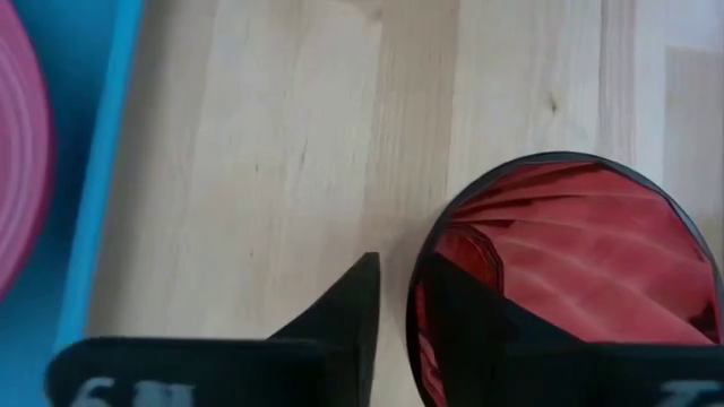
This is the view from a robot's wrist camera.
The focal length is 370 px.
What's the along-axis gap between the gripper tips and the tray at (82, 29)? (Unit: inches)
4.6 in.
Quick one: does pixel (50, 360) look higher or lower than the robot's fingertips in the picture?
Lower.
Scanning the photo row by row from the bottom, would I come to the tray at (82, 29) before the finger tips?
No.
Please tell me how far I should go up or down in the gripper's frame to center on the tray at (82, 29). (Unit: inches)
3.1 in up.
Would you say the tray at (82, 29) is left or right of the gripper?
Left.
